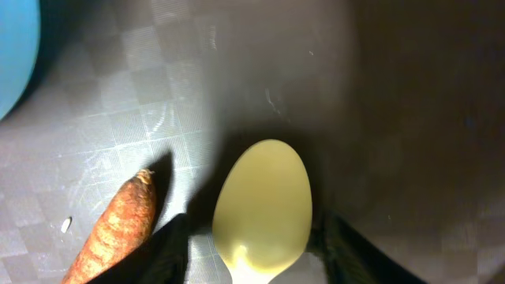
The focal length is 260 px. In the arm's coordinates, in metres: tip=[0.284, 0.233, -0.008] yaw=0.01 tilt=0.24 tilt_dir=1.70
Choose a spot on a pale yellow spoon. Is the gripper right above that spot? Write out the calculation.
Pale yellow spoon: pixel (262, 221)
Spot straight below the gripper: (249, 234)
Error right in the image ~ 0.004 m
Error up in the image ~ 0.014 m
Image right, in the arm's axes = (cos(yaw), sin(yaw)) = (cos(0.01), sin(0.01)) = (1.000, 0.010)
Image up, in the arm's axes = (-sin(yaw), cos(yaw)) = (-0.010, 1.000)
Move = error right * image right + error up * image up = 0.004 * (1.000, 0.010) + 0.014 * (-0.010, 1.000) = (0.004, 0.014) m
Goal = tip + move = (0.284, 0.233) + (0.004, 0.014) = (0.288, 0.247) m
Distance to move = sqrt(0.004**2 + 0.014**2) = 0.015 m
Lined up (within 0.02 m)? 0.015 < 0.02, so yes
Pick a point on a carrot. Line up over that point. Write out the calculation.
Carrot: pixel (123, 226)
Spot straight below the gripper: (249, 234)
Error right in the image ~ -0.040 m
Error up in the image ~ 0.010 m
Image right, in the arm's axes = (cos(yaw), sin(yaw)) = (cos(0.01), sin(0.01)) = (1.000, 0.010)
Image up, in the arm's axes = (-sin(yaw), cos(yaw)) = (-0.010, 1.000)
Move = error right * image right + error up * image up = -0.040 * (1.000, 0.010) + 0.010 * (-0.010, 1.000) = (-0.040, 0.010) m
Goal = tip + move = (0.284, 0.233) + (-0.040, 0.010) = (0.244, 0.243) m
Distance to move = sqrt((-0.040)**2 + 0.010**2) = 0.041 m
Lined up already (within 0.02 m)? 0.041 >= 0.02, so no
